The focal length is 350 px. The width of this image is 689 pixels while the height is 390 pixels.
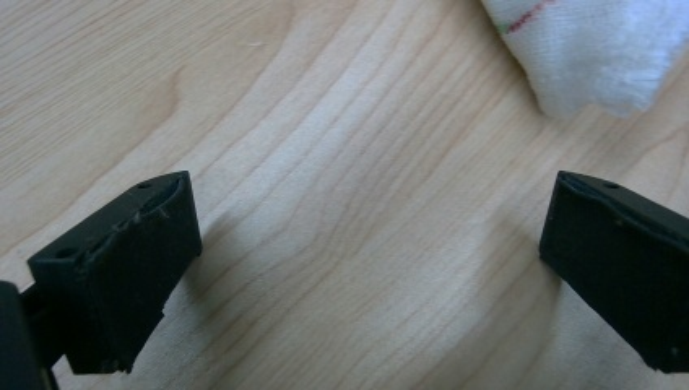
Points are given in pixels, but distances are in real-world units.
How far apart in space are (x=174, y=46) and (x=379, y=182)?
0.283 feet

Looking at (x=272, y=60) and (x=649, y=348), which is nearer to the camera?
(x=649, y=348)

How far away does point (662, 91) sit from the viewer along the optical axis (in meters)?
0.115

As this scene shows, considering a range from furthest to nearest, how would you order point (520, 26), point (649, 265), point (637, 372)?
point (520, 26), point (637, 372), point (649, 265)

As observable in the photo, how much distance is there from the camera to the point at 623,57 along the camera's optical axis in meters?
0.085

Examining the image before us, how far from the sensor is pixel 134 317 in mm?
62

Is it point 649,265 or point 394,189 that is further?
point 394,189

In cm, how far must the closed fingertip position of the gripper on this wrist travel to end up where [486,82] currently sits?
5.4

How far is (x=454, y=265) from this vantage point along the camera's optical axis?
0.305 ft

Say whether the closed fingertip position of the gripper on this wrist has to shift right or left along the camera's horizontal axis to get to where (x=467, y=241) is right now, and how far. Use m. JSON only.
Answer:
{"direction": "right", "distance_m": 0.023}

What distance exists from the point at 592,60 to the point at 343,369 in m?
0.100

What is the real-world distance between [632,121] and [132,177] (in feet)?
0.507

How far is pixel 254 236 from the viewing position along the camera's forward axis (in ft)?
0.314

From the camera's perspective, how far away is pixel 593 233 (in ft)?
0.230

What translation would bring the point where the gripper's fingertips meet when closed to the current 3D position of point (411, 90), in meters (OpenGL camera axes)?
(0.012, 0.036, -0.003)

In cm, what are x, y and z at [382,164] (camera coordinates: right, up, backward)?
(1.1, 0.9, -10.4)

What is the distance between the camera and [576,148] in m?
0.107

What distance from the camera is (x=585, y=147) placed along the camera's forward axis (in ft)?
0.352

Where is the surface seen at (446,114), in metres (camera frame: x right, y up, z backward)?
(0.032, 0.026, -0.111)

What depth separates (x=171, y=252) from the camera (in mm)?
72

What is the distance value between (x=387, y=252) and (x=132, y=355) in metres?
0.060

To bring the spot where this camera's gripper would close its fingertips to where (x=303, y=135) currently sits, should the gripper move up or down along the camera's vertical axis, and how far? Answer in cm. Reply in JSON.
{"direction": "up", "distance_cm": 2.0}

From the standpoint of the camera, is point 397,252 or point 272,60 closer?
point 397,252

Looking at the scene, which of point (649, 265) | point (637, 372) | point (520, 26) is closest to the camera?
point (649, 265)

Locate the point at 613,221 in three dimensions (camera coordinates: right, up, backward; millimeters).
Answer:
(50, -5, -66)

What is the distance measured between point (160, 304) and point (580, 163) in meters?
0.117

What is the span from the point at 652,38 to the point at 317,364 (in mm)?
111
